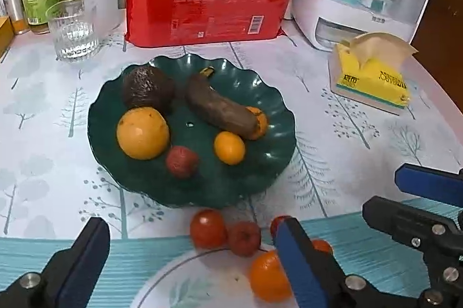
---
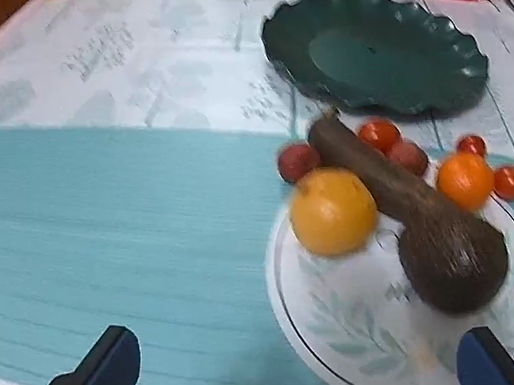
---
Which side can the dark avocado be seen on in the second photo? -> Right
